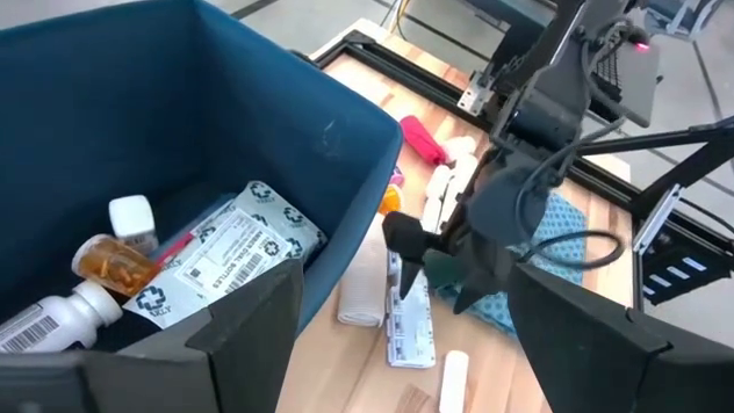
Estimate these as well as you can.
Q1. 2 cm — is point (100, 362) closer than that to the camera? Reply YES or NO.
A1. NO

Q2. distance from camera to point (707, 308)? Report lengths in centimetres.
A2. About 182.8 cm

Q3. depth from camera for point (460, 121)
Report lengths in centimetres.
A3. About 81.3 cm

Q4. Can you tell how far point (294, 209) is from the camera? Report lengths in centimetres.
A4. About 45.8 cm

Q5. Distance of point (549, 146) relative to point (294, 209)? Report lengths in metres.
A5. About 0.287 m

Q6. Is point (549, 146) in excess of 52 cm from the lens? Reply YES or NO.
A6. NO

